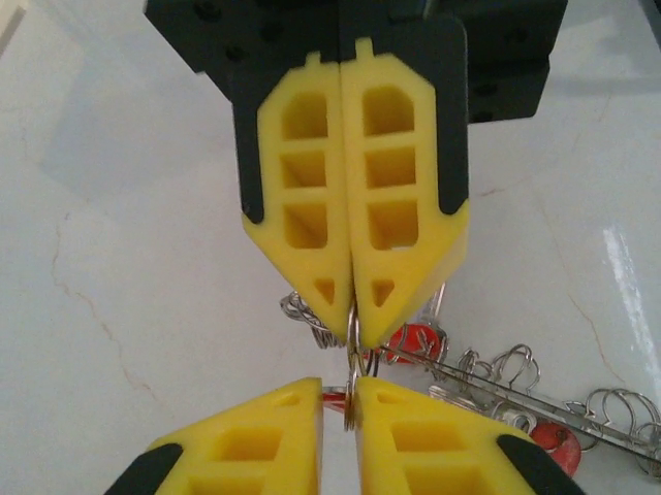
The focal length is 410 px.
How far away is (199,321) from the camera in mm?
277

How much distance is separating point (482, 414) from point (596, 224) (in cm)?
12.7

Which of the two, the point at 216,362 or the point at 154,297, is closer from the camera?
the point at 216,362

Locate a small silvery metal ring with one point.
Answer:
[352, 384]

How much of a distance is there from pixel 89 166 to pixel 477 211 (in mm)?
353

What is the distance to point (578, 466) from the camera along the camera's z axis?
18.7 cm

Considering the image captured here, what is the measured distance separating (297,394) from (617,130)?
27.3 centimetres

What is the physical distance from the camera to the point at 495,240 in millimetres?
244

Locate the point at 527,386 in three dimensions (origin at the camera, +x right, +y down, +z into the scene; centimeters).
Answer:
(10.1, 7.2, 20.7)

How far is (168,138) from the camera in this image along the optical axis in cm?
37.0

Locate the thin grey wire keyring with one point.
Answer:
[470,363]

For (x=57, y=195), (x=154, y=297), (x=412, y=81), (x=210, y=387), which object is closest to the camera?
(x=412, y=81)

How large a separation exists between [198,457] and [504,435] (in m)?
0.048

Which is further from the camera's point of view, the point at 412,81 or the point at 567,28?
the point at 567,28

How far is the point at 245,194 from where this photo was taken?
0.312 ft

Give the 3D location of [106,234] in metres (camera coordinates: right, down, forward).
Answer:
(-0.188, -0.010, 0.339)

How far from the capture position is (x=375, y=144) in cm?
8.6

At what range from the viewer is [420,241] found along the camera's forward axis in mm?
85

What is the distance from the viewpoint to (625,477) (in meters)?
0.181
